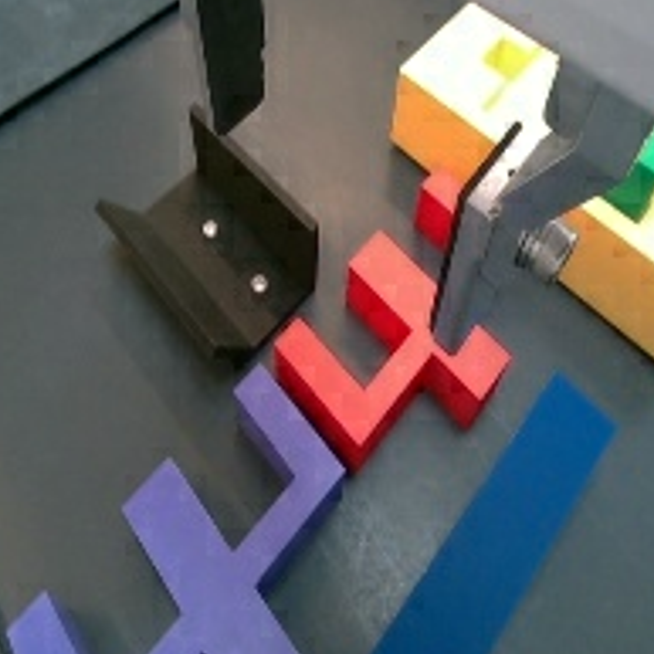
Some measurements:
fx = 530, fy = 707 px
Input: Check if the surface at x=432, y=11 is closer to camera than the surface at x=404, y=218.
Output: No
Input: Does the surface at x=22, y=76 fall at a range of less than 0.26 meters from the camera?
Output: No
Input: the depth at the surface at x=387, y=570?
Output: About 0.284 meters from the camera.
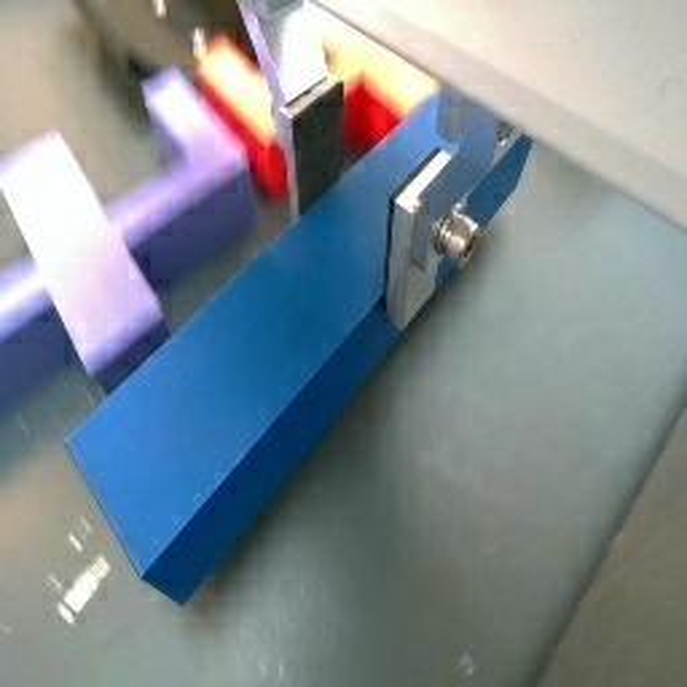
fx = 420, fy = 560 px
Input: Check if the surface at x=151, y=379 is closer to camera than the surface at x=556, y=301.
Output: Yes
Input: Does the surface at x=326, y=41 fall at a range of less than 0.4 meters from the camera?
Output: Yes
Input: the depth at the surface at x=140, y=25?
Output: About 0.284 meters from the camera.
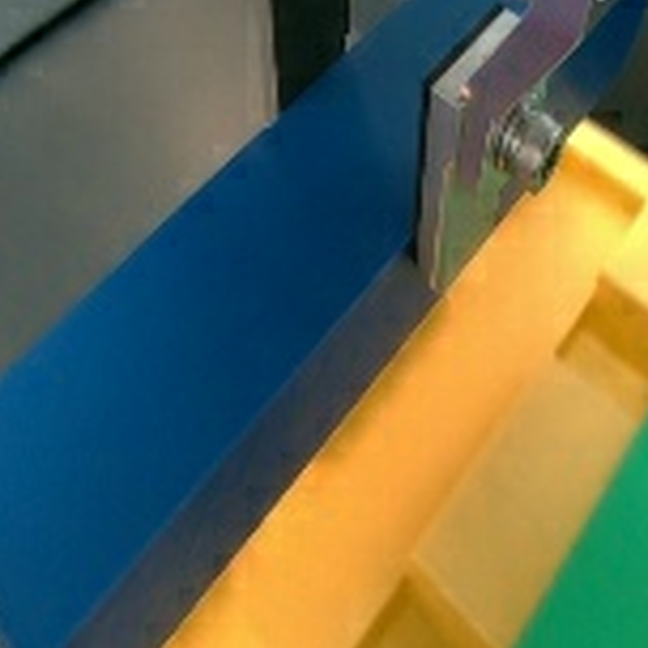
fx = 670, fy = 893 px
Input: Check if the surface at x=449, y=505 is closer to camera than the surface at x=125, y=249.
Output: Yes
Input: Does the surface at x=432, y=108 fall at a range of less than 0.07 meters from the camera?
Output: No
Input: the depth at the surface at x=402, y=206?
Output: About 0.146 meters from the camera.
